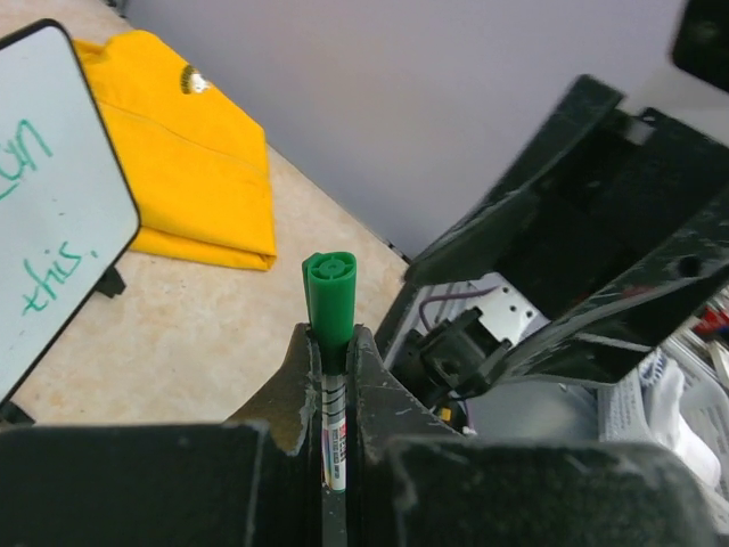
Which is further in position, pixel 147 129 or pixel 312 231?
pixel 312 231

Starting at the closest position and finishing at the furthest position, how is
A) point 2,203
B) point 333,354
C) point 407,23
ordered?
1. point 333,354
2. point 2,203
3. point 407,23

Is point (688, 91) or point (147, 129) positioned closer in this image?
point (688, 91)

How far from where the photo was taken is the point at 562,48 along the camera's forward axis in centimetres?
66.9

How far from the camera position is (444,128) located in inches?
30.51

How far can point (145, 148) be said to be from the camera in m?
0.573

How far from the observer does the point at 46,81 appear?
0.362m

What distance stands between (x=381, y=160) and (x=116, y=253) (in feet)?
1.607

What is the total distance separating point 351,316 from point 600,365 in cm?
14.3

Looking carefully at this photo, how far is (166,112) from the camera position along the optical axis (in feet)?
2.049

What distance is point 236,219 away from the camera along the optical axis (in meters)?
0.602

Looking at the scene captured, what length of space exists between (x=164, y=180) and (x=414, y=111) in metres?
0.407

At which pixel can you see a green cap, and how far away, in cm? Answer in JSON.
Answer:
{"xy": [329, 300], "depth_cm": 11.5}

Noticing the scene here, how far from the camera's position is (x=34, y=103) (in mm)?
354

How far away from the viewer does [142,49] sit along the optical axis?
2.086 ft

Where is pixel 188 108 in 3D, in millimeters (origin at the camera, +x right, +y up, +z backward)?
(-238, 222, -650)

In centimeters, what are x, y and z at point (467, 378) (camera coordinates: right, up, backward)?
(10.9, -11.3, -53.2)

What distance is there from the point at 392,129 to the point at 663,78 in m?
0.611
